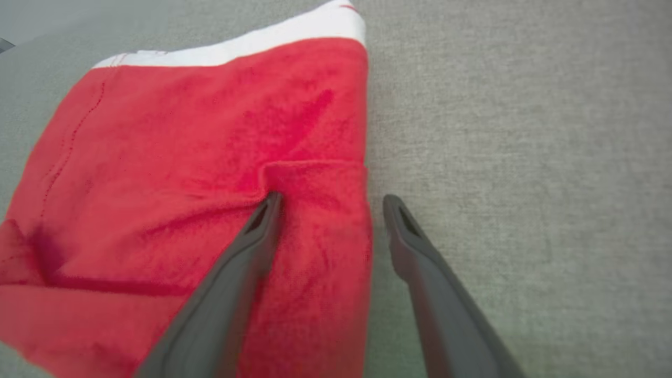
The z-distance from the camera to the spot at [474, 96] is 114 mm.
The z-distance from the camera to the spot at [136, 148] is 125 mm.
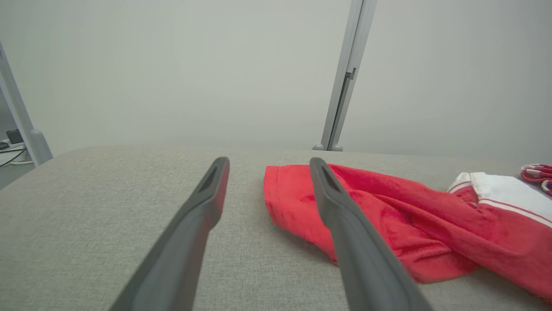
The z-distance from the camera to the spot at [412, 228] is 233 mm.
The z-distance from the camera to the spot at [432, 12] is 563 mm.
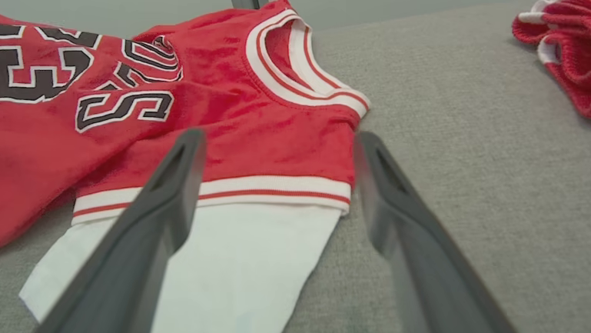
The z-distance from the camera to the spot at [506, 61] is 270 mm.
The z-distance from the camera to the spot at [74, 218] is 214 mm.
